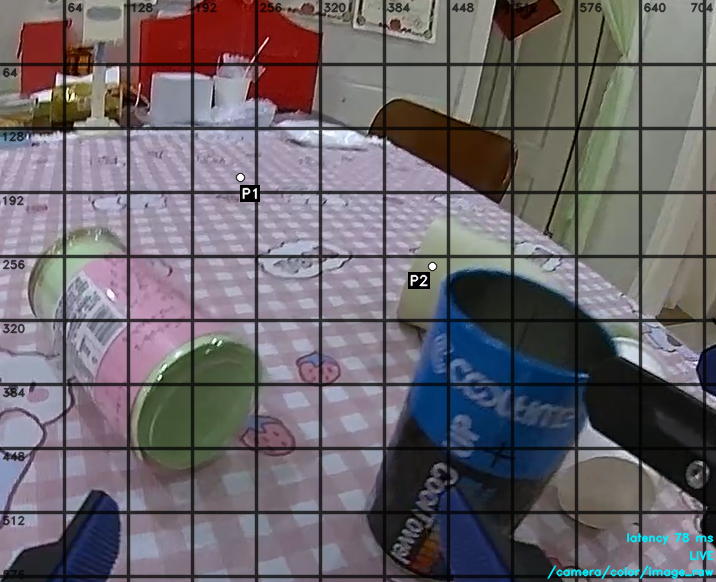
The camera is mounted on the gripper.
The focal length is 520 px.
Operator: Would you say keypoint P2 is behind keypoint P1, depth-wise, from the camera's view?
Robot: No
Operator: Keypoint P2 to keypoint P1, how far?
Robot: 36.2 centimeters
